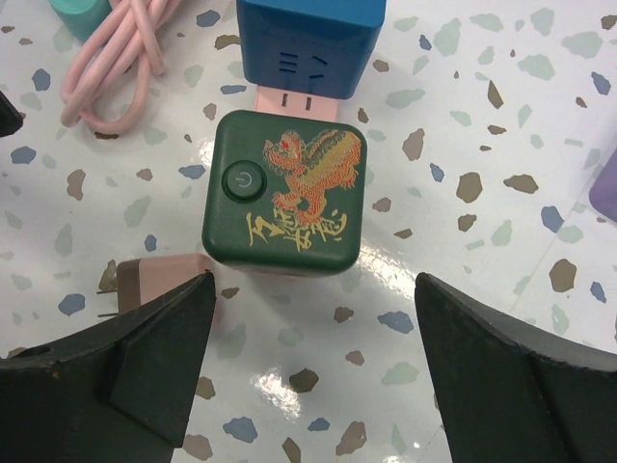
Is the TCP nearer the dark green cube at 285,190 or the blue cube at 311,47? Reply in plain English.
Of the two candidates, the dark green cube at 285,190 and the blue cube at 311,47, the one nearest the TCP is the dark green cube.
